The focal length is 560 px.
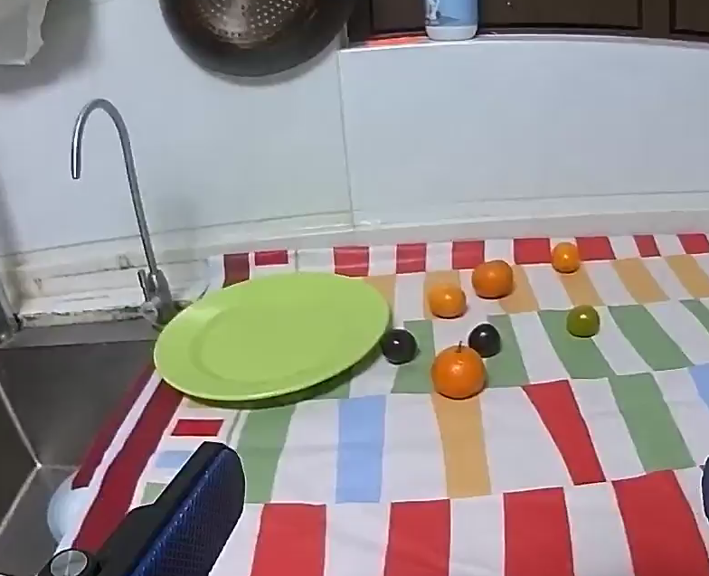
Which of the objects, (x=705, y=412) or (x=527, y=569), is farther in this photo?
(x=705, y=412)

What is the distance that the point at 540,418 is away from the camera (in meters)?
0.368

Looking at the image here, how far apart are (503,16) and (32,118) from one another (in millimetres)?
617

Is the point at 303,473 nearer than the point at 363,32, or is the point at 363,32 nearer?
the point at 303,473

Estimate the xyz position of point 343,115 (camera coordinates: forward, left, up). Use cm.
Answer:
(60.2, 1.7, 19.1)

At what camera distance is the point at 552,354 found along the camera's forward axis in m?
0.438

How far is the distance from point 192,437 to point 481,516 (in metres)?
0.224

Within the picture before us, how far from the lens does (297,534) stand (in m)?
0.306

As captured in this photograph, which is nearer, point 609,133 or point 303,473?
point 303,473

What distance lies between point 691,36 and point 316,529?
70.5 cm

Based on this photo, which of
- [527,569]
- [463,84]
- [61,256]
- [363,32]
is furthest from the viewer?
[61,256]

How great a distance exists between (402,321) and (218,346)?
6.96 inches

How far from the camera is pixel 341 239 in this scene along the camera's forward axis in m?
0.650

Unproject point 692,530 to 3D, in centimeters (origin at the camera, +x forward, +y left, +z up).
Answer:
(25.0, -18.4, -14.0)

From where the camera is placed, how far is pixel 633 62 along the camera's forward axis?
1.769ft

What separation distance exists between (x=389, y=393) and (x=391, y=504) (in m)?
0.113

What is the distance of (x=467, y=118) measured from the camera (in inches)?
23.27

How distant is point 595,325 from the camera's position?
448 mm

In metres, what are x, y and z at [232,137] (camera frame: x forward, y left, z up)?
(0.623, 0.146, 0.172)

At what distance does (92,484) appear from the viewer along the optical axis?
363mm

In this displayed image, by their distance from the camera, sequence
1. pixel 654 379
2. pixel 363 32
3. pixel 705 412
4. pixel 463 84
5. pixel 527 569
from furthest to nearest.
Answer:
pixel 363 32 > pixel 463 84 > pixel 654 379 > pixel 705 412 > pixel 527 569

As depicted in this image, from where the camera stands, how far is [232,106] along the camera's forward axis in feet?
1.989

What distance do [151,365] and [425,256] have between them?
0.324 metres
